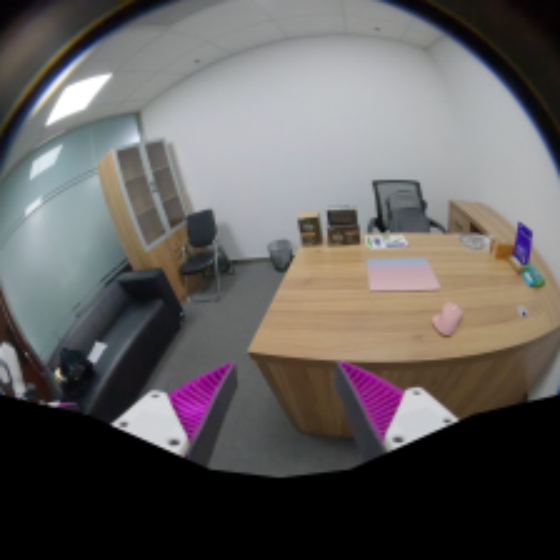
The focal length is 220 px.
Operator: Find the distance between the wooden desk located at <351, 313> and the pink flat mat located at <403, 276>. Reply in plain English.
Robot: Approximately 0.3 metres.
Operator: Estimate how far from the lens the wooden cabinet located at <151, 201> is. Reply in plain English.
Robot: I'd estimate 1.9 metres.
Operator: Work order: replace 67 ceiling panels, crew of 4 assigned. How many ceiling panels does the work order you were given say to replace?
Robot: 67 ceiling panels
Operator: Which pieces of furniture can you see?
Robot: A desk, a sofa, chairs and cabinets.
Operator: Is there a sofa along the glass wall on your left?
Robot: Yes, there is a black sofa there.
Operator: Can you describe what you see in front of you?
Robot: I see an office with a wooden desk holding a few items, a black sofa by a glass wall, a tall cabinet, chairs and a bin, with two magenta-padded gripper fingers in front.
